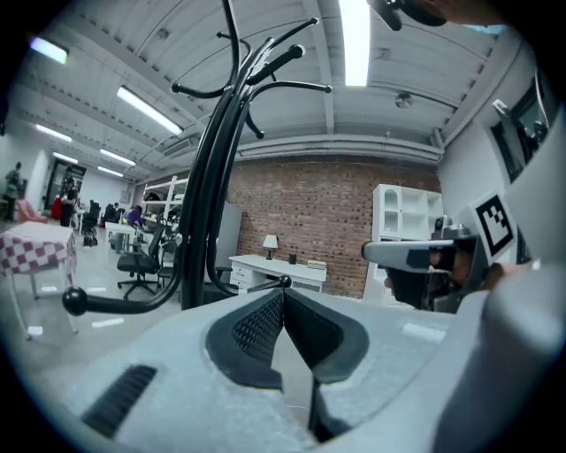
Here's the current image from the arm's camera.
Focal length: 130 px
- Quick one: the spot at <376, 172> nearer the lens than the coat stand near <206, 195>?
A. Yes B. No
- B
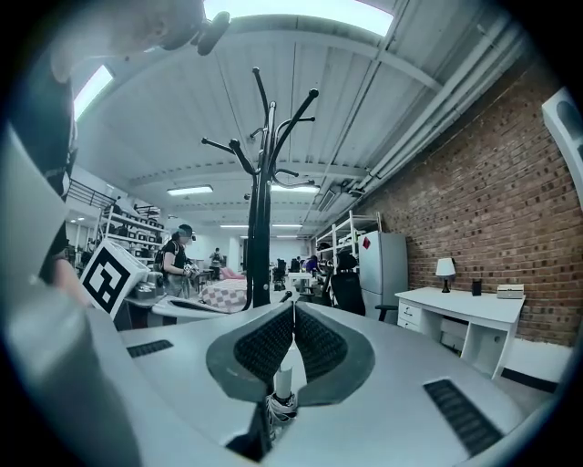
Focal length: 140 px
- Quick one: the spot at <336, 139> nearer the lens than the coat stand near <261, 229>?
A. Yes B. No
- B
